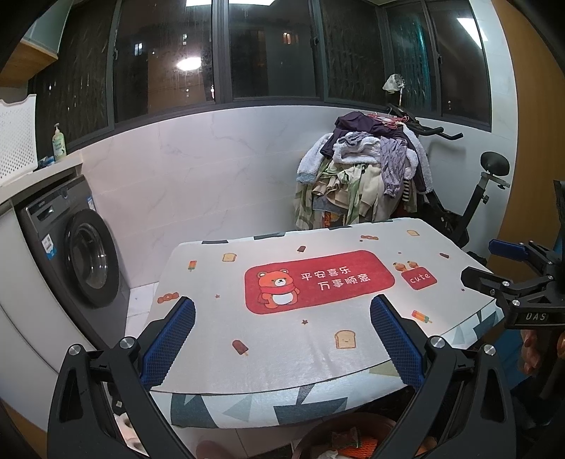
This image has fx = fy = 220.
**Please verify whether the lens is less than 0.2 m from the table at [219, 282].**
no

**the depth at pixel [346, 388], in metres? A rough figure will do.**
approximately 0.28 m

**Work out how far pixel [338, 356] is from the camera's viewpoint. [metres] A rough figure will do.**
approximately 0.34 m

